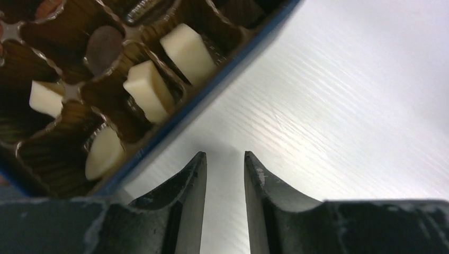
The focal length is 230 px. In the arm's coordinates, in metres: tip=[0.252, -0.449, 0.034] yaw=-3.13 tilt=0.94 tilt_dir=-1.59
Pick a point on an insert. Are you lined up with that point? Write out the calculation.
Insert: pixel (182, 44)
Going straight down, the gripper lands at: (224, 154)
Offset right in the image ~ -0.022 m
Offset up in the image ~ 0.062 m
Image right, in the arm's axes = (cos(yaw), sin(yaw)) = (cos(-3.13), sin(-3.13)) = (-1.000, -0.012)
Image up, in the arm's axes = (-sin(yaw), cos(yaw)) = (0.012, -1.000)
Move = offset right * image right + offset up * image up = -0.022 * (-1.000, -0.012) + 0.062 * (0.012, -1.000) = (0.023, -0.062) m
Goal = tip + move = (0.252, -0.449) + (0.023, -0.062) = (0.275, -0.511) m
Distance to move = sqrt(0.023**2 + (-0.062)**2) = 0.066 m
Lined up (within 0.02 m)? 0.066 >= 0.02, so no
